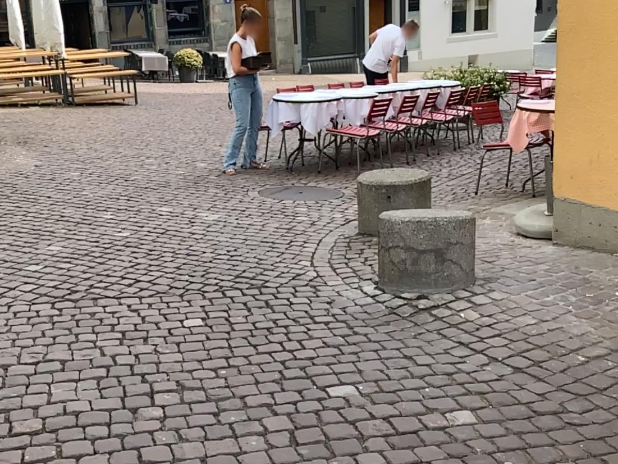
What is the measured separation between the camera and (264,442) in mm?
2969

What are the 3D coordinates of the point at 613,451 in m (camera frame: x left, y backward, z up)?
(-0.96, -2.90, -0.69)

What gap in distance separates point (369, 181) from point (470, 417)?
200cm

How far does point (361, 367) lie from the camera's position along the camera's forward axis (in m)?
3.62

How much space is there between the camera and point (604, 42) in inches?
191

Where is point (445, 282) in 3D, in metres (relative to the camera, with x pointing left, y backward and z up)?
(-0.68, -4.56, -0.25)

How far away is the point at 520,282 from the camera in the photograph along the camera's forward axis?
4618 millimetres

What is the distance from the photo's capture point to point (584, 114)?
5.08 metres

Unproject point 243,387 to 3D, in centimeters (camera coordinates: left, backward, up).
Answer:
(25, -342, -60)

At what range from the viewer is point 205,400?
331 centimetres

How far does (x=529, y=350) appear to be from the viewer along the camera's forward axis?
3772 millimetres

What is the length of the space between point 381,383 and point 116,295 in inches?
66.5

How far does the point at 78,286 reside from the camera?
185 inches

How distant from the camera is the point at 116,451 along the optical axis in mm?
2913
